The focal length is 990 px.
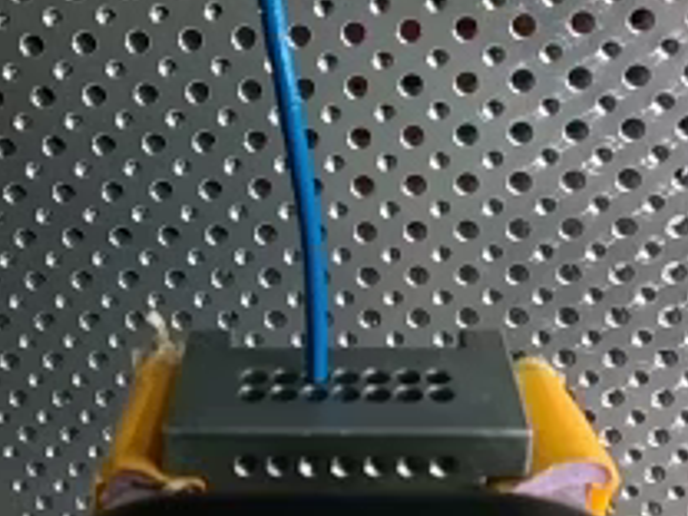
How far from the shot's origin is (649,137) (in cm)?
36.8

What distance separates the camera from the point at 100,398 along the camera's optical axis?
44.8 centimetres

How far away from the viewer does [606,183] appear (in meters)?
0.38

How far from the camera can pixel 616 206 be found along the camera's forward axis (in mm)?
382

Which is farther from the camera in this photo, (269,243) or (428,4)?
(269,243)

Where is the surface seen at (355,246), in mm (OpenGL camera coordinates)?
(5, 5, -398)

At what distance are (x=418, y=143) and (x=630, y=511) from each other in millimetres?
200

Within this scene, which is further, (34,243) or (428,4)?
(34,243)

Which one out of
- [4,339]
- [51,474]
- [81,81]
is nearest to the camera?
[81,81]

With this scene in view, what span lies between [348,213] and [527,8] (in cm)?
10.3

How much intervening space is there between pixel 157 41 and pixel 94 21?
2.4cm

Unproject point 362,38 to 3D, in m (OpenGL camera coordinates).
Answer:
(0.007, 0.080, -0.362)

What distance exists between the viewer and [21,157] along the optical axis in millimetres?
391

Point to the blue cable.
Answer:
(289, 120)

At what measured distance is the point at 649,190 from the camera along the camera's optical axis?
378 millimetres

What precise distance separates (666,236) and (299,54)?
15.7cm

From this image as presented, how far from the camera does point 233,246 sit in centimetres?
40.2

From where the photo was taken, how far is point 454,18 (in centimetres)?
35.3
